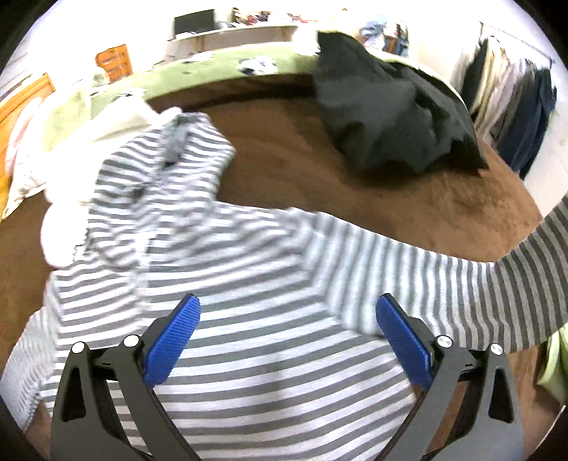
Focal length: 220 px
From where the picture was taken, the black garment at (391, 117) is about 10 inches away.
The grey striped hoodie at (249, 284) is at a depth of 8 inches.
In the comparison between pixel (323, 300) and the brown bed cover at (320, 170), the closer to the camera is pixel (323, 300).
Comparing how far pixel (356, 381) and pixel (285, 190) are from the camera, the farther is pixel (285, 190).
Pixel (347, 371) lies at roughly 6 inches from the camera.
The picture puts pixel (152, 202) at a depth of 11 inches.
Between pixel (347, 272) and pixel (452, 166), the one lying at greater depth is pixel (452, 166).
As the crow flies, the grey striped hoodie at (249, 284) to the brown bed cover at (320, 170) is 8 inches.
